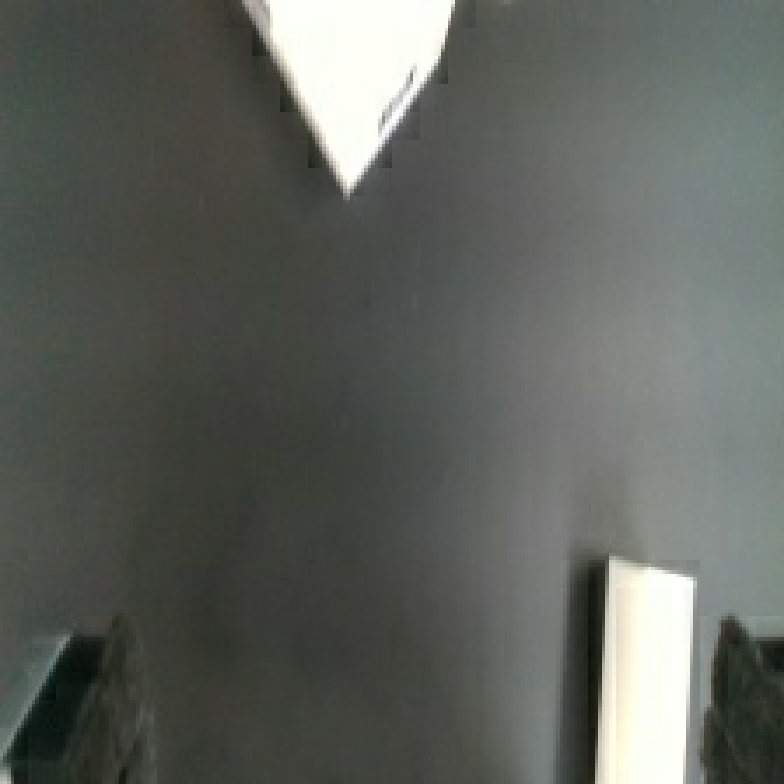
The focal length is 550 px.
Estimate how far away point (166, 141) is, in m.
0.23
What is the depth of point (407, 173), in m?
0.25
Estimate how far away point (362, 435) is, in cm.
23.6
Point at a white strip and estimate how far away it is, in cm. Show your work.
Pixel: (649, 666)
Opposite edges: (599, 669), (687, 674)
Size in pixels = sqrt((687 - 599)^2 + (674 - 669)^2) = 88 px
Physical size ≈ 3.4 cm
Distance = focal length * physical size / size in pixels = 550 * 3.4 / 88 = 21.2 cm
